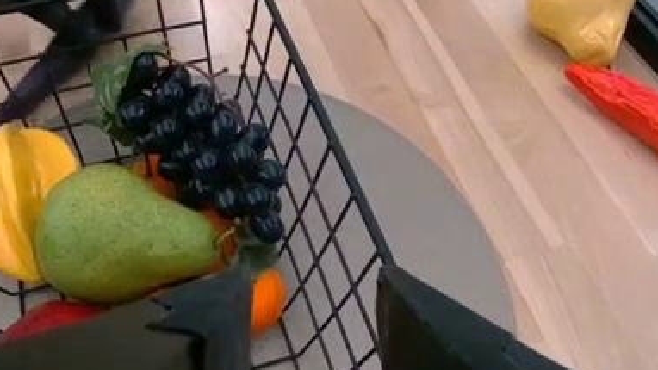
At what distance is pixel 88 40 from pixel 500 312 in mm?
344

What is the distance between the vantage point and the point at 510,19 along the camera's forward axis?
1.709 feet

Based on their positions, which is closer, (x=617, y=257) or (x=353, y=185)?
(x=353, y=185)

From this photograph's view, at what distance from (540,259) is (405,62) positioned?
0.193 m

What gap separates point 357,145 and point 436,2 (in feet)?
0.616

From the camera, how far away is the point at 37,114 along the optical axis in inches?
15.89

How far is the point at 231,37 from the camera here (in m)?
0.478

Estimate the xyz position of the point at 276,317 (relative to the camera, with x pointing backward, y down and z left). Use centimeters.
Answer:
(-32.7, 7.9, 3.2)

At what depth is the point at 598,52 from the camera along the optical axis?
18.48 inches

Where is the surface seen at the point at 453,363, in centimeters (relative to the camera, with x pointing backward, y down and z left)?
(-7.3, 2.3, -1.6)

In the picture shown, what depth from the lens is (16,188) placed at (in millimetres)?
286

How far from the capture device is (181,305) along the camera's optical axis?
0.083 m

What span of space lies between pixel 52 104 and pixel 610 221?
0.417 m

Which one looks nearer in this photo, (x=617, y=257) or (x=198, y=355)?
(x=198, y=355)

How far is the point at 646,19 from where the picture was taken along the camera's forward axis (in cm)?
50.2

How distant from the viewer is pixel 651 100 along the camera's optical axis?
0.443 m

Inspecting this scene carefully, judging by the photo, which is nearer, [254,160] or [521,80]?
[254,160]

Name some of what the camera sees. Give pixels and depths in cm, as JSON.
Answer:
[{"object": "eggplant", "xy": [50, 66], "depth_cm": 38.8}]
